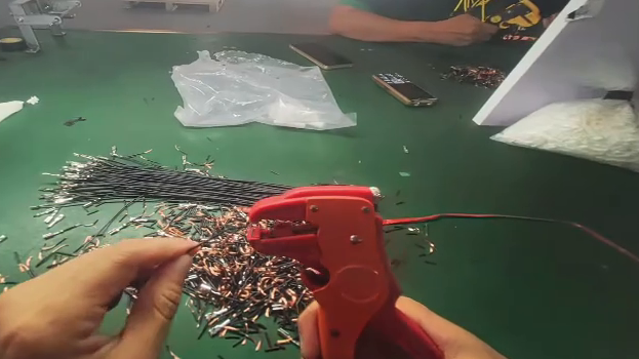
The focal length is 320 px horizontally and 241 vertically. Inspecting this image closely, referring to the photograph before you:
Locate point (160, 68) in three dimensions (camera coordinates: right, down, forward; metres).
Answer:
(-0.295, -0.271, 0.524)

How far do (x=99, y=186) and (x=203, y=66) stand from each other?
297mm

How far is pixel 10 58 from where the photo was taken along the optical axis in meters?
0.468

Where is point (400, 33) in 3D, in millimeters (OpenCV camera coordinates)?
(207, -475, 783)

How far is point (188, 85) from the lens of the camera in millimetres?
429

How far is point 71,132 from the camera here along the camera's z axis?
36.9cm

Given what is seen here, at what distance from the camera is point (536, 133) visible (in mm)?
505

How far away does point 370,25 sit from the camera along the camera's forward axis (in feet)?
2.660

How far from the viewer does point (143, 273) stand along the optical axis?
14.7cm

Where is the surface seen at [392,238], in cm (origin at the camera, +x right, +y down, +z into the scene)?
(6.3, 6.7, 36.2)

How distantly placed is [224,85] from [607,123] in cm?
49.1

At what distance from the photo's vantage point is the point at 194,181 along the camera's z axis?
1.114ft

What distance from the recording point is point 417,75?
2.205 ft

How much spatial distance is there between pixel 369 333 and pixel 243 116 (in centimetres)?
34.8

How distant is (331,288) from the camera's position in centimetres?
19.6

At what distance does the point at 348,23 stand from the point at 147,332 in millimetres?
950
